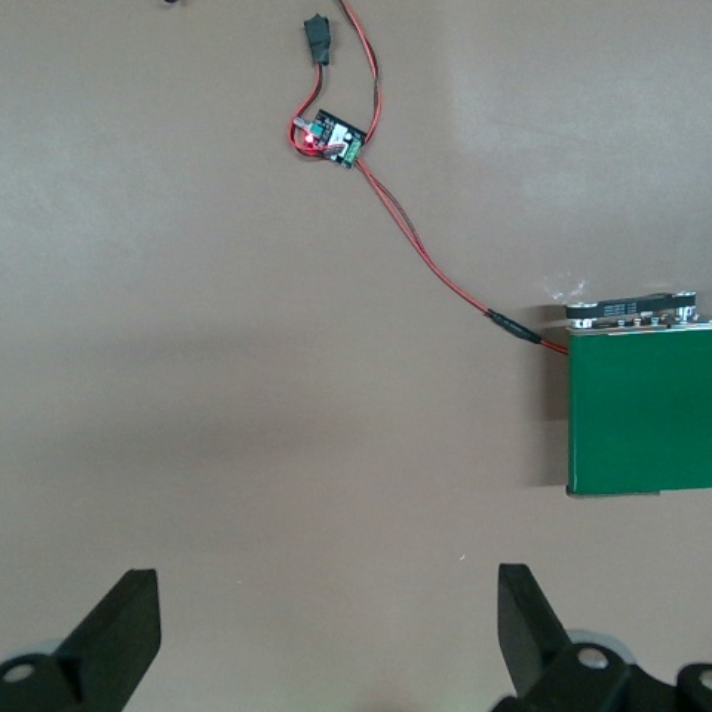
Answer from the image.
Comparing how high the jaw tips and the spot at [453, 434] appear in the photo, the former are lower.
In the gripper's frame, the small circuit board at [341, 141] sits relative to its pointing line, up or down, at 23.1 cm up.
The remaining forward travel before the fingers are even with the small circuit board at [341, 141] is 38.0 cm.
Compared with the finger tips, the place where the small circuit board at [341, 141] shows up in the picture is higher.
